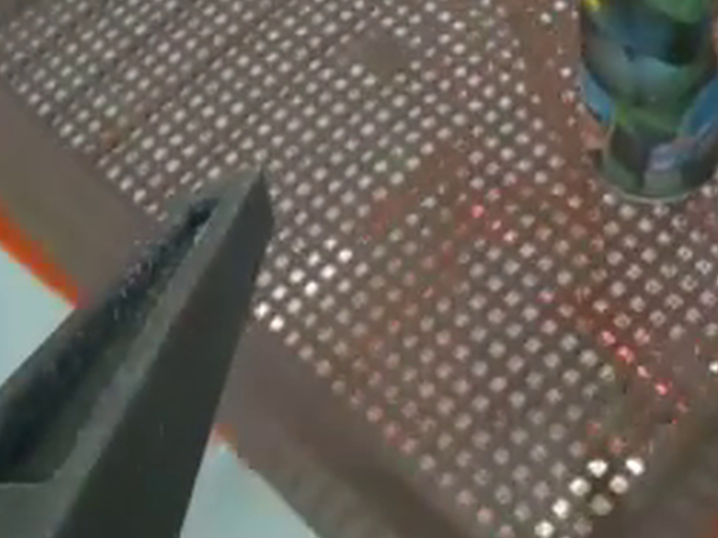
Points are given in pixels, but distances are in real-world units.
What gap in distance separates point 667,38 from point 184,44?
0.280 m

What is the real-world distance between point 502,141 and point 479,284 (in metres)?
0.072

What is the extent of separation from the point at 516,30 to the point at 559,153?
7.4 centimetres

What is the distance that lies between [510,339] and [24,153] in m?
0.213

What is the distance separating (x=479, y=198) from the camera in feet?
1.418

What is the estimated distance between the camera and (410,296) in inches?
16.69

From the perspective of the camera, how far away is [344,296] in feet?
1.422

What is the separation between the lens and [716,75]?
1.104ft

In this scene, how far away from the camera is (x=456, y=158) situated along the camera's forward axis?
44.4cm

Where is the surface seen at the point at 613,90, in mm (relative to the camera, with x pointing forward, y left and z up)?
(347, -95, 67)

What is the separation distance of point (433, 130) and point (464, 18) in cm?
6.6

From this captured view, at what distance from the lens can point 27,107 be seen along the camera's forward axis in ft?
1.535

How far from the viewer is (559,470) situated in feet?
1.234

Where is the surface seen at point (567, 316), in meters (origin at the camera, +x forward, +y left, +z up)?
(0.400, -0.090, -0.020)

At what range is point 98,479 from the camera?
87 millimetres

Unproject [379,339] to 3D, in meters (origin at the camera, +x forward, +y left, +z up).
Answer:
(0.419, -0.010, -0.030)

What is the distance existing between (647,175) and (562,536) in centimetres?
15.2

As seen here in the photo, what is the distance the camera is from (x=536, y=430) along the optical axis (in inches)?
15.14
